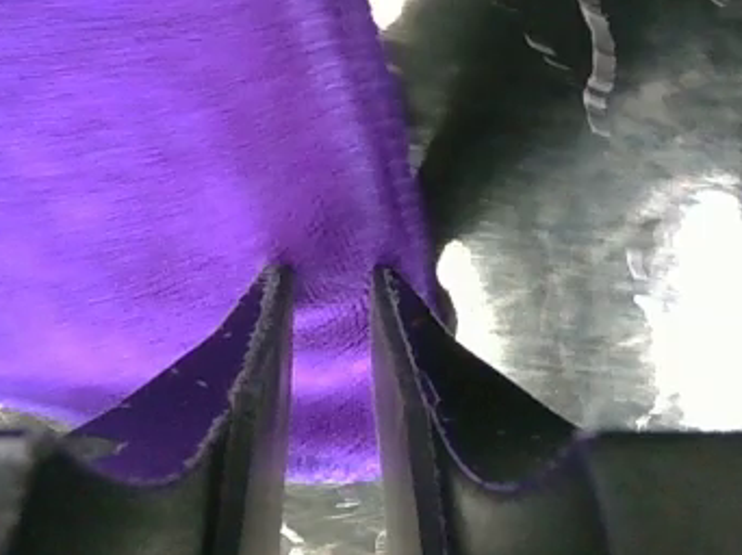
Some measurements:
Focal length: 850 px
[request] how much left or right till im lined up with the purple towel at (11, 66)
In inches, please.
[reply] left by 2.1 inches
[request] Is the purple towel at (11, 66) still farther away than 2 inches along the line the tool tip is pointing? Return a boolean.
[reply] false
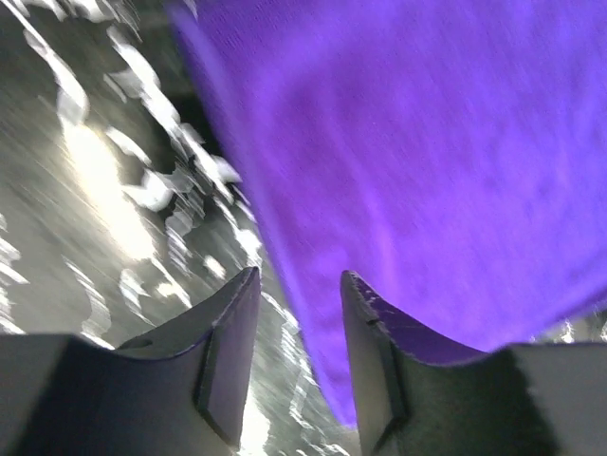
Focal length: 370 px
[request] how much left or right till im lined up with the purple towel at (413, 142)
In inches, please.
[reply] right by 2.3 inches
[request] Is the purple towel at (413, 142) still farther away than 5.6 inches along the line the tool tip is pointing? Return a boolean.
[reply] false
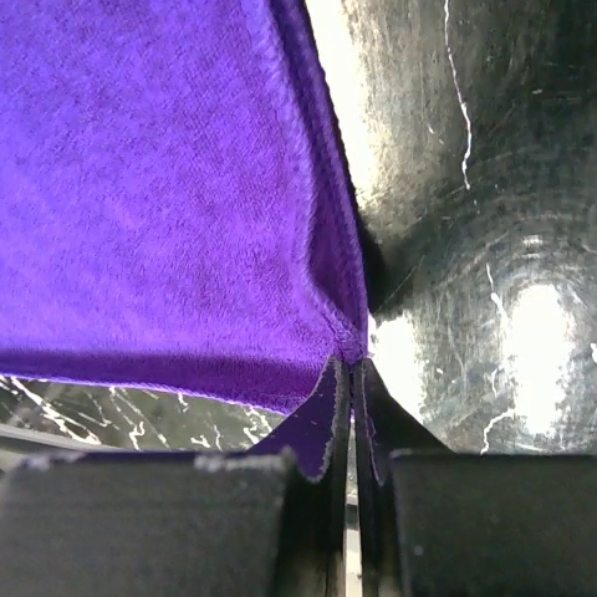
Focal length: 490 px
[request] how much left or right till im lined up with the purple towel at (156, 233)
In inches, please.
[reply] left by 2.3 inches
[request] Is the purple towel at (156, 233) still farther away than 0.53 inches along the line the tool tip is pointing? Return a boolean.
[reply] true
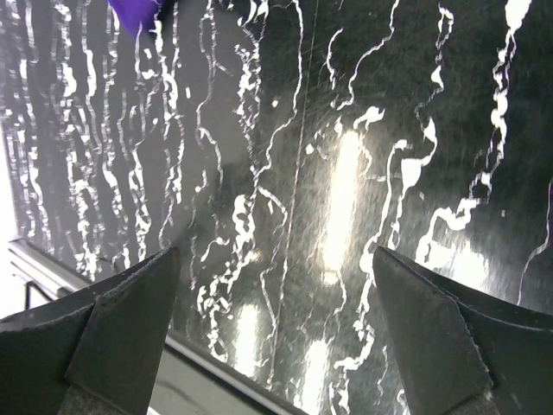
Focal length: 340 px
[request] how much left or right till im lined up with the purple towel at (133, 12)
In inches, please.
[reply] left by 5.8 inches
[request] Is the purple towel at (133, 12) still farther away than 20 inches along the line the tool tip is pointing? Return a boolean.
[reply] false
